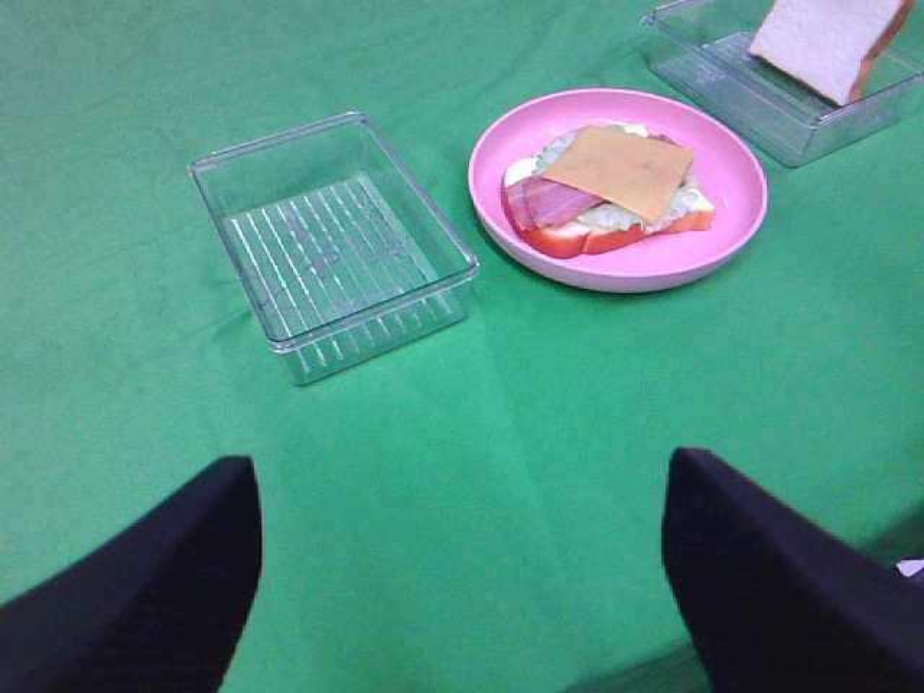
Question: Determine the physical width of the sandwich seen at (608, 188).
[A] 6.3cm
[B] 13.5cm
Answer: B

